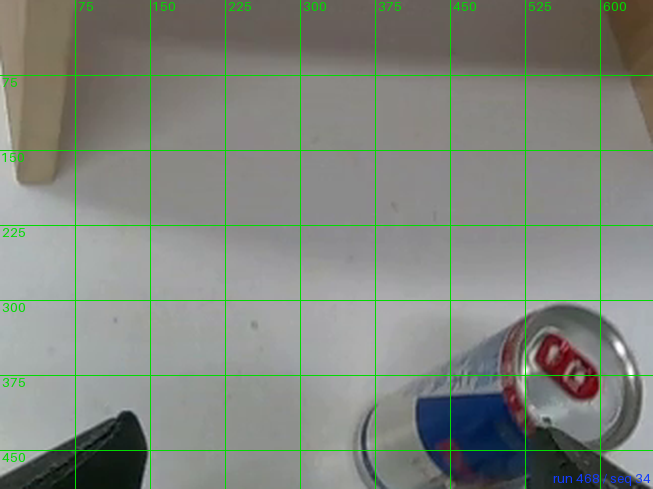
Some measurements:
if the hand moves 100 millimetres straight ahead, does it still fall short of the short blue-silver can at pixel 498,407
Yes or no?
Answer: no
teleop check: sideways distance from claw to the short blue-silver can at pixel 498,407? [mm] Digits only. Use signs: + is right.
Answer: 49
